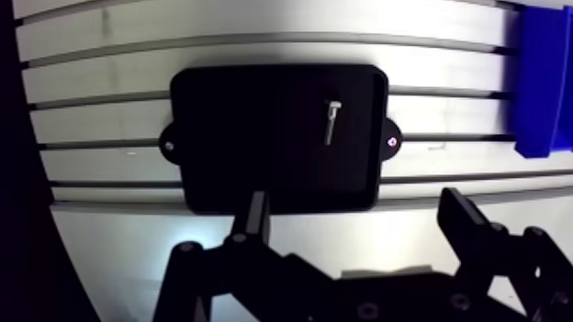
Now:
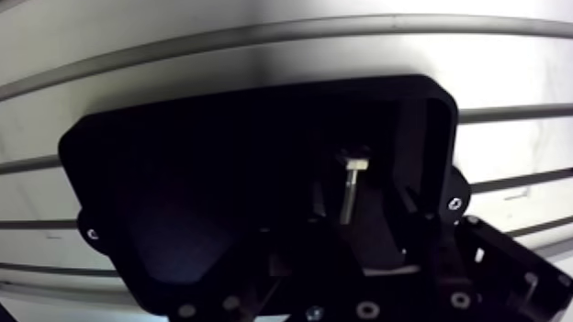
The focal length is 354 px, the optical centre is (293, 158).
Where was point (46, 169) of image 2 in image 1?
[143, 101]
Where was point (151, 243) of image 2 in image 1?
[210, 151]
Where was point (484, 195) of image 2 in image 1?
[413, 144]
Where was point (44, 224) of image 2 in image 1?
[125, 144]
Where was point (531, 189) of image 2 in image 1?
[446, 145]
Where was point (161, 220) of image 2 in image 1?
[221, 134]
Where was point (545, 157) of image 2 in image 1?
[454, 123]
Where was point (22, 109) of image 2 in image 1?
[140, 60]
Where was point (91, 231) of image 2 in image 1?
[168, 144]
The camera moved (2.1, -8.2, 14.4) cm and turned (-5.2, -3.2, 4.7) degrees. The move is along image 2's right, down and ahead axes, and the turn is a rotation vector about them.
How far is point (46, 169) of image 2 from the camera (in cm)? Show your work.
In image 1: (143, 101)
Lens distortion: too large to triangulate
Depth: about 18.2 cm
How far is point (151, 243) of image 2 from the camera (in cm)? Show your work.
In image 1: (210, 151)
Lens distortion: too large to triangulate
Depth: about 19.3 cm
